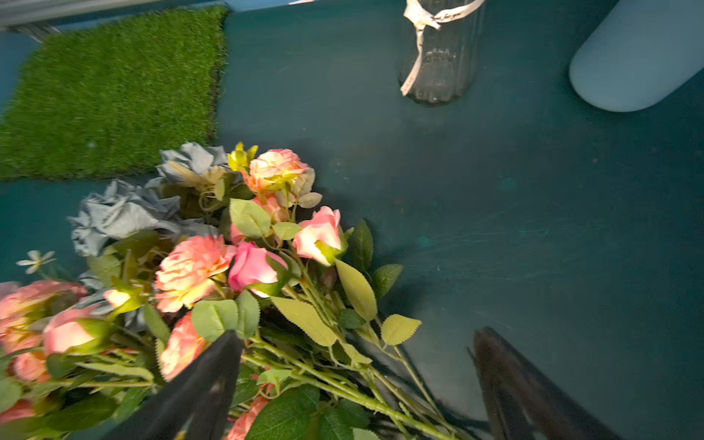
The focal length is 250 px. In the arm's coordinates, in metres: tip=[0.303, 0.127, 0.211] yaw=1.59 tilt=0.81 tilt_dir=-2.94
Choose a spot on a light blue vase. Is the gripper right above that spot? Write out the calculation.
Light blue vase: pixel (641, 54)
Going straight down, the gripper lands at: (388, 318)
Gap right in the picture ~ 0.242 m
Gap up in the picture ~ 0.216 m
Picture right, in the arm's axes = (cos(yaw), sin(yaw)) = (cos(1.59), sin(1.59)) = (-0.019, 1.000)
Picture up, in the arm's axes = (-sin(yaw), cos(yaw)) = (-1.000, -0.019)
Move = gap right * picture right + gap up * picture up = 0.242 * (-0.019, 1.000) + 0.216 * (-1.000, -0.019) = (-0.221, 0.238) m
Goal = tip + move = (0.303, 0.127) + (-0.221, 0.238) = (0.082, 0.365) m
Distance to move = sqrt((-0.221)**2 + 0.238**2) = 0.325 m
Lined up (within 0.02 m)? 0.325 >= 0.02, so no
